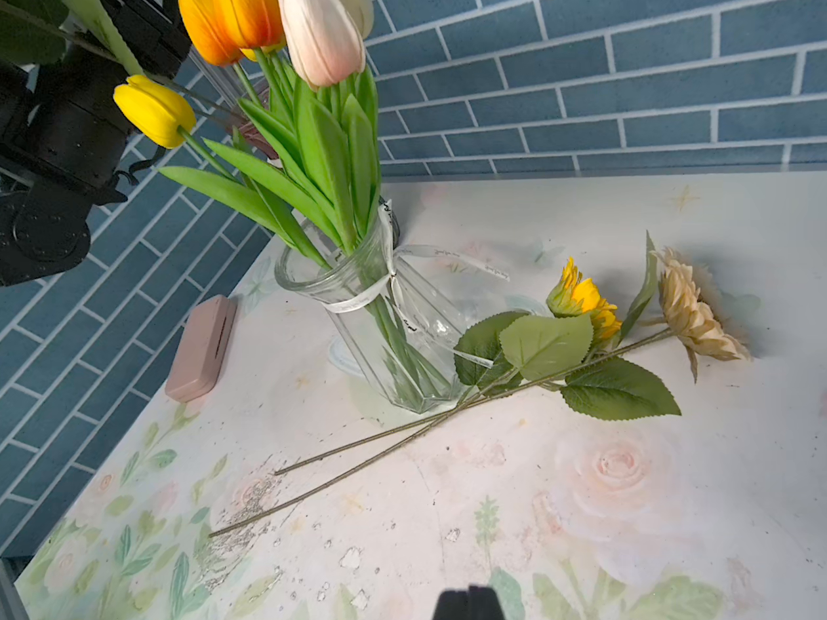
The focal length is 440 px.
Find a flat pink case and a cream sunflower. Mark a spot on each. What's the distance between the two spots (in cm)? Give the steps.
Flat pink case: pixel (202, 348), depth ≈ 63.2 cm
Cream sunflower: pixel (698, 318), depth ≈ 30.7 cm
Gap across the image ≈ 53.1 cm
Depth gap = 63.2 - 30.7 = 32.5 cm
Straight-line distance = sqrt(gap across the image^2 + depth gap^2) = sqrt(53.1^2 + 32.5^2) = 62.3 cm
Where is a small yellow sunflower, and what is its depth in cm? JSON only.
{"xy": [583, 302], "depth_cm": 35.5}
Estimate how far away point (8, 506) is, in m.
0.621
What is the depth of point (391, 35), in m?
0.525
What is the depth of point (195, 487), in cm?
53.3
